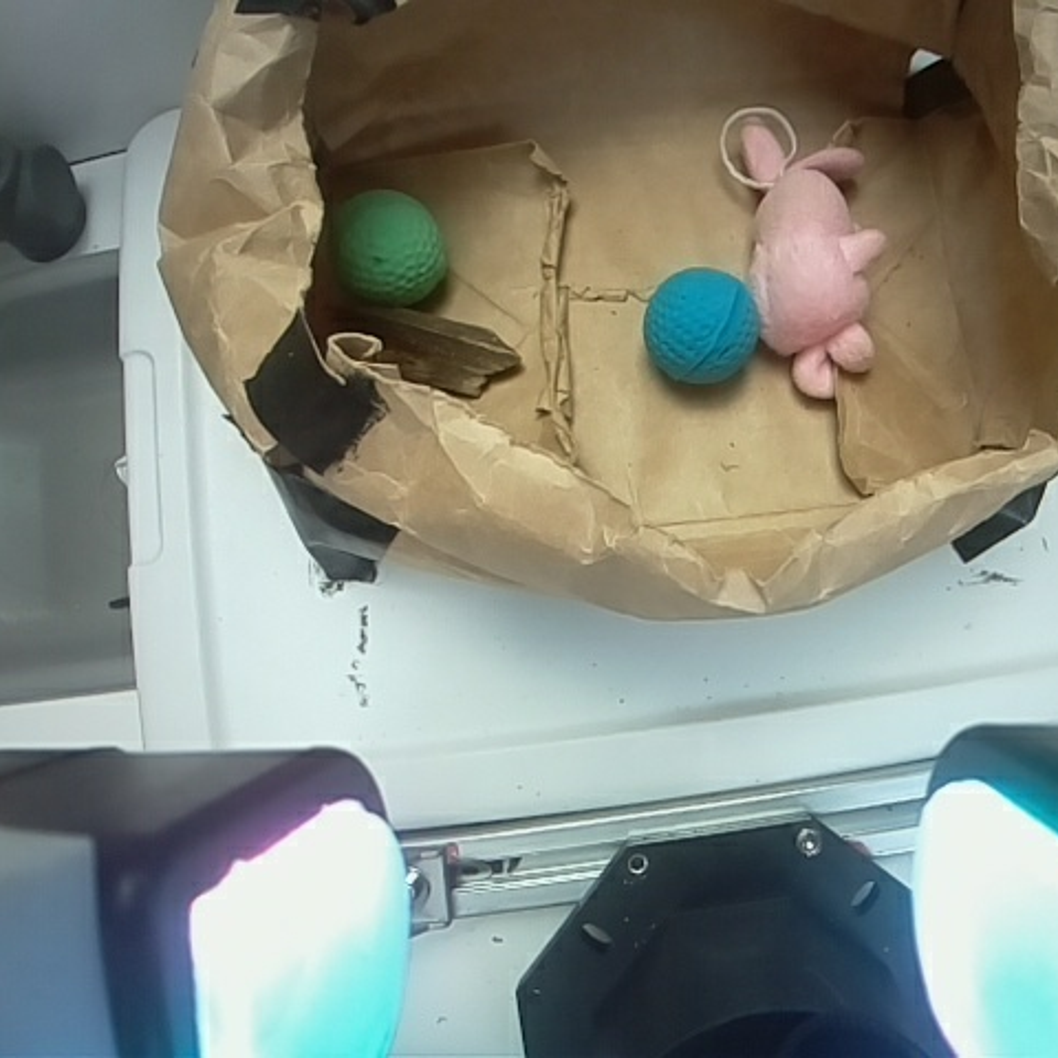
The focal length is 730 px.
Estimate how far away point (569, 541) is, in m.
0.149
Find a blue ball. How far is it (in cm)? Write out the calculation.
Pixel: (699, 320)
Opposite edges: (644, 327), (759, 327)
Span in pixels = 759 - 644 = 115 px
Real span ≈ 3.9 cm
Depth = focal length * real span / span in pixels = 730 * 3.9 / 115 = 24.8 cm
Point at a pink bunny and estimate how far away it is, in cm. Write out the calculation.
Pixel: (812, 254)
Opposite edges: (753, 260), (883, 235)
Span in pixels = sqrt((883 - 753)^2 + (260 - 235)^2) = 132 px
Real span ≈ 4.4 cm
Depth = focal length * real span / span in pixels = 730 * 4.4 / 132 = 24.3 cm
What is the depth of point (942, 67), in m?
0.259
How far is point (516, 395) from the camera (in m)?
0.268
